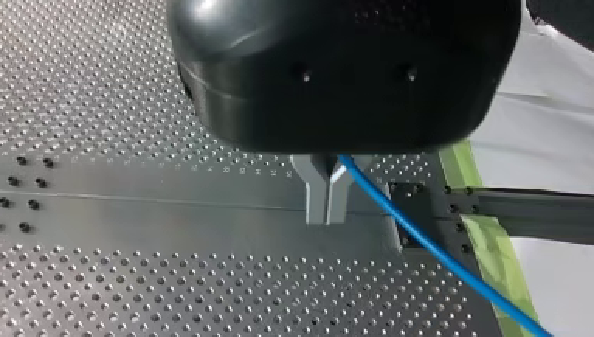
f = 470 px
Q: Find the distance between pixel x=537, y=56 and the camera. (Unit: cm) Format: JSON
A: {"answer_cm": 90.2}
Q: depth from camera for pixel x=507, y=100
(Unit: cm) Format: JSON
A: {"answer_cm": 78.0}
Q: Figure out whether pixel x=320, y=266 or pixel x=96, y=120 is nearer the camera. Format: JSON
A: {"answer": "pixel x=320, y=266"}
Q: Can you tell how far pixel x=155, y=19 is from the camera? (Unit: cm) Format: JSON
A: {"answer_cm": 77.1}
